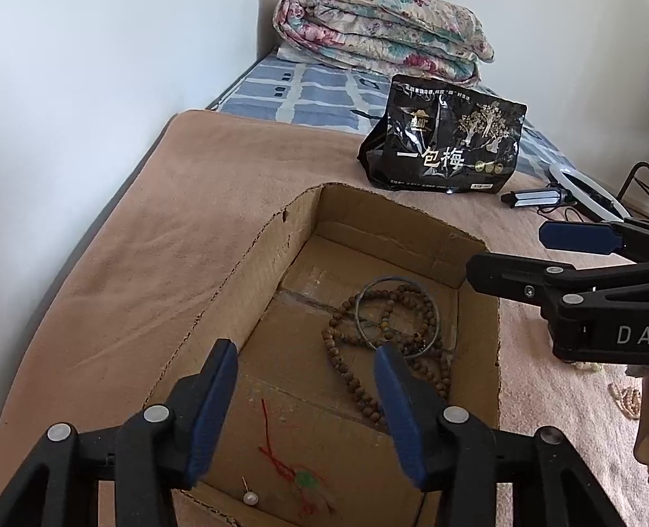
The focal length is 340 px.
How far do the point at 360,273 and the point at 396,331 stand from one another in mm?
66

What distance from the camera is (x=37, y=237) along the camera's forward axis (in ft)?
0.713

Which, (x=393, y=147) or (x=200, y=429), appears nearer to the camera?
(x=200, y=429)

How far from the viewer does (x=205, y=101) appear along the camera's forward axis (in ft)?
1.951

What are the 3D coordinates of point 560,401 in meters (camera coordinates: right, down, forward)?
(0.220, 0.126, 0.239)

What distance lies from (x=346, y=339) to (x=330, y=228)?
0.382ft

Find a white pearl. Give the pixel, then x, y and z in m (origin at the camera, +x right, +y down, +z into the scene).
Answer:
(251, 498), at (-0.039, 0.134, 0.157)

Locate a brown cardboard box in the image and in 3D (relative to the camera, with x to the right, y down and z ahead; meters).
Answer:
(479,356), at (0.110, 0.065, 0.216)

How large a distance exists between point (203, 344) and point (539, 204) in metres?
0.543

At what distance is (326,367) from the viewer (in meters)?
0.234

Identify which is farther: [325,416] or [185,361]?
[325,416]

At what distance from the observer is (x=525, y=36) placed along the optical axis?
1.167 meters

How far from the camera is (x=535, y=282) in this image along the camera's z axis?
0.377 ft

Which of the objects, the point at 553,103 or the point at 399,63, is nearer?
the point at 399,63

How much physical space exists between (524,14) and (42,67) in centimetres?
182.5

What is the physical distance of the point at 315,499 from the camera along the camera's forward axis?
0.547 feet

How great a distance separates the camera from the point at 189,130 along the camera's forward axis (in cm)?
44.2

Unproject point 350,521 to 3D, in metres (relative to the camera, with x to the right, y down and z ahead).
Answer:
(0.018, 0.153, 0.159)

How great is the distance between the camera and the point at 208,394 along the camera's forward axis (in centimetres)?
8.1

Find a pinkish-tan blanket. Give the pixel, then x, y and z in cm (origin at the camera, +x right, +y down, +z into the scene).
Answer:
(93, 334), at (-17.6, 5.5, 21.4)

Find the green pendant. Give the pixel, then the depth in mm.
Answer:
(305, 480), 174 mm
